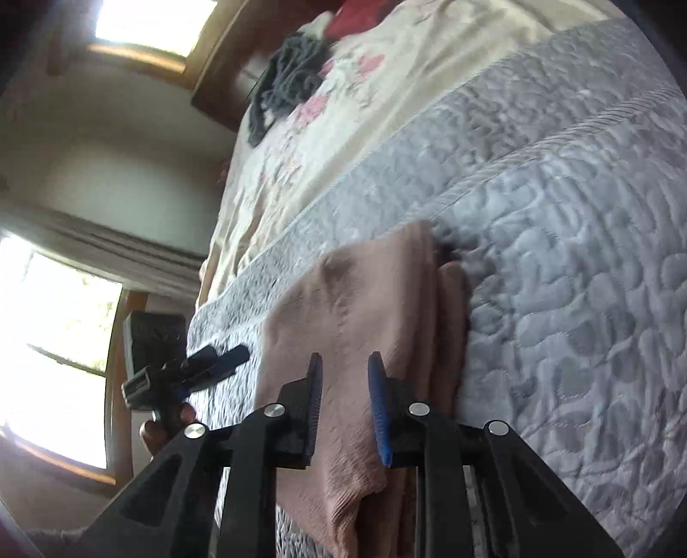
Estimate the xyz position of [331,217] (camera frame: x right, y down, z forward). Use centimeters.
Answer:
(-1.8, -11.4, 39.0)

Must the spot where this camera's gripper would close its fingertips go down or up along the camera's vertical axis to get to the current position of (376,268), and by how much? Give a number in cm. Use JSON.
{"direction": "up", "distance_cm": 5.5}

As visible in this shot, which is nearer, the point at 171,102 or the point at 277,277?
the point at 277,277

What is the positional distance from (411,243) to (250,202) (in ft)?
2.49

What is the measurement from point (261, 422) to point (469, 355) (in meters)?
0.13

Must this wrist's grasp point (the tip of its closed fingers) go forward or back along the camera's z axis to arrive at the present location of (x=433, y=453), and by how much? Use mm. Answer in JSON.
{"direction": "back", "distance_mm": 70}

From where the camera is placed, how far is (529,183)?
0.432 ft

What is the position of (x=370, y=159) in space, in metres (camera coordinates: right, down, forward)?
(0.037, -0.182, 0.325)

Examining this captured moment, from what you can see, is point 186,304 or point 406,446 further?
point 186,304

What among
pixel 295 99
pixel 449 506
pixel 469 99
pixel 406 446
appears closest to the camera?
pixel 449 506

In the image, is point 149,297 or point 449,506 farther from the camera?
point 149,297

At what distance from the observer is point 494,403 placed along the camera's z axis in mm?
128

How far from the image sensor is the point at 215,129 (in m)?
1.52

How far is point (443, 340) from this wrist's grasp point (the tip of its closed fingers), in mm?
72

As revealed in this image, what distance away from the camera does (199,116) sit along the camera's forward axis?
1.41m

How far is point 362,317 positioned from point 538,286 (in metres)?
0.12

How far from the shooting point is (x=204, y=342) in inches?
32.09

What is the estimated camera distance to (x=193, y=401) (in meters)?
0.77

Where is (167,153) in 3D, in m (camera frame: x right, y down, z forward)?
(-1.449, -1.151, 1.587)

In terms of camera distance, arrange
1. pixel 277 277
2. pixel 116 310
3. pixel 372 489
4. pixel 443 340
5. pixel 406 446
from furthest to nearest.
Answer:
1. pixel 116 310
2. pixel 277 277
3. pixel 443 340
4. pixel 372 489
5. pixel 406 446

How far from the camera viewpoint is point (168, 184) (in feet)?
5.10

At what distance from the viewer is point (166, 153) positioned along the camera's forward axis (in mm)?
1581

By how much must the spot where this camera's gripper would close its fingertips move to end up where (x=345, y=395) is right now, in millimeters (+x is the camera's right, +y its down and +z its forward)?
(0, 29, 32)

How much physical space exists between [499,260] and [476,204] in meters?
0.05

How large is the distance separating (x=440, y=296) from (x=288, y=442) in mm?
136

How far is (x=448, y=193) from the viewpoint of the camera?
19.7cm

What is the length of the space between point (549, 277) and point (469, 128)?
162 millimetres
